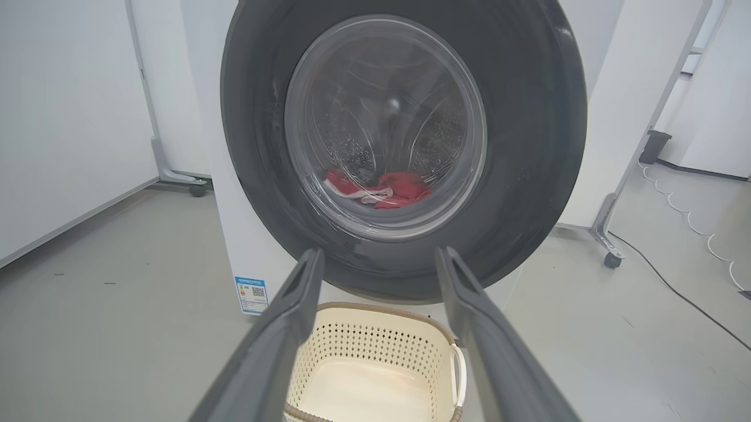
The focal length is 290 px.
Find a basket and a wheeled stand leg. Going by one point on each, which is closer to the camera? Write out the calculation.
Basket: at (379, 371), depth ~ 60.1 cm
Wheeled stand leg: at (598, 230), depth ~ 115.8 cm
Comparison: 60.1 < 115.8
Closer: basket
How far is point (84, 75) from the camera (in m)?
0.789
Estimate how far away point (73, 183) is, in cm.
81.5
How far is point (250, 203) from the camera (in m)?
0.519
